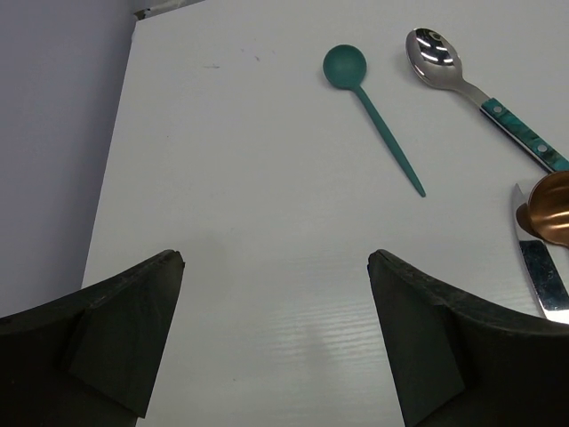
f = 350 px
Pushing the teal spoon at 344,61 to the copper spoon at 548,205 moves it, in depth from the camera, closer
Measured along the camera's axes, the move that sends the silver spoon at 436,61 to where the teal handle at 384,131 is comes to 1.7 in to the left, 2.4 in down and 0.2 in forward.
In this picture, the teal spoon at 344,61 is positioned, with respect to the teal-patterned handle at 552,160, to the left.
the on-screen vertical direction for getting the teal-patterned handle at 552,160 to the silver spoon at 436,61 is up
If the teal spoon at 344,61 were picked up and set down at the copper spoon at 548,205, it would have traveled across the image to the right.
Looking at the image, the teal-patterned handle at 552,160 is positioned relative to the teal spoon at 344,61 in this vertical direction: down.
